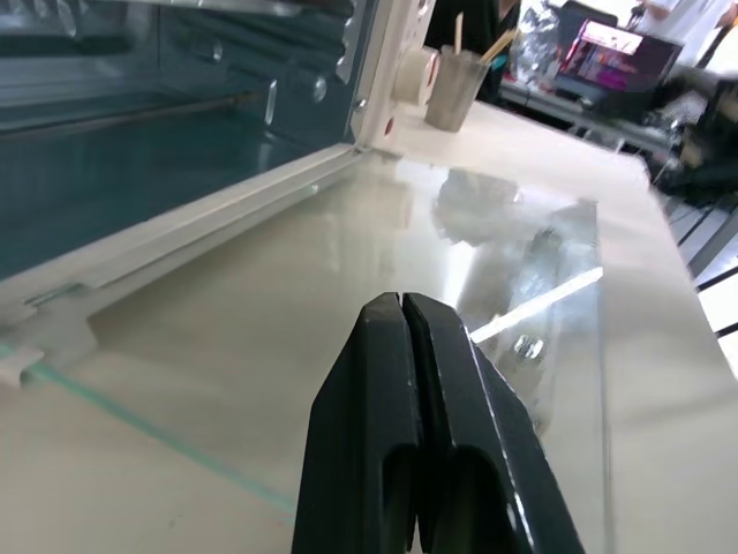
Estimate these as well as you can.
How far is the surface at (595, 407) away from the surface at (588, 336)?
60 mm

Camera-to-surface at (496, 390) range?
67 mm

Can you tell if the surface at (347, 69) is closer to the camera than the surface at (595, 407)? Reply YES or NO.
NO

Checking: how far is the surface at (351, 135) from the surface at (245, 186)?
134 mm

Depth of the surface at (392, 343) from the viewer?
72 mm

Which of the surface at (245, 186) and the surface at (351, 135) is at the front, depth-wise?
the surface at (245, 186)

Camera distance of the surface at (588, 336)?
271 mm

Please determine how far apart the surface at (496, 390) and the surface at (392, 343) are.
17 mm

